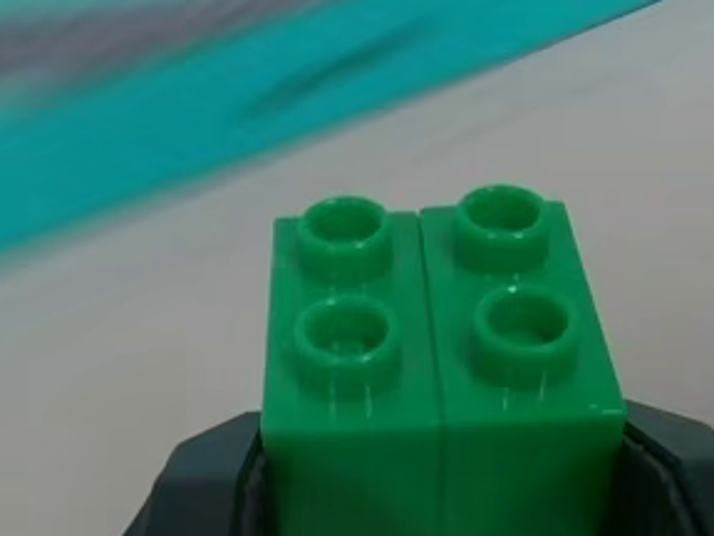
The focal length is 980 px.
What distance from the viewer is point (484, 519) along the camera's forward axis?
0.09 m

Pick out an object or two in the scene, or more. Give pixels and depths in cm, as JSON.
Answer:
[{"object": "green cube", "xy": [454, 425], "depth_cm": 8.3}]

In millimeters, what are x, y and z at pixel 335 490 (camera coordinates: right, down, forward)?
(-2, 20, 87)

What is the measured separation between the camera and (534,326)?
0.303 ft

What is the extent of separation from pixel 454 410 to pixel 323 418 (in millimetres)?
11

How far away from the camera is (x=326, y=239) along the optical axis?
0.343ft

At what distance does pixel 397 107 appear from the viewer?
14.36 inches

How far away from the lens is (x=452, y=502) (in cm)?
8.8

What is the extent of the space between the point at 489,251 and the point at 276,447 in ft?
0.10

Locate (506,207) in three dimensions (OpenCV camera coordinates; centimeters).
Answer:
(1.5, -0.6, 10.3)

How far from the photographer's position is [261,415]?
0.09 metres

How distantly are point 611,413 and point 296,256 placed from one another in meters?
0.04

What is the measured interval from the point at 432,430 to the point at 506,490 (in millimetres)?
10

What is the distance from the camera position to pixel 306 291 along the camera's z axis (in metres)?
0.10

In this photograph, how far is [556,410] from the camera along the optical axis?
8.3 cm
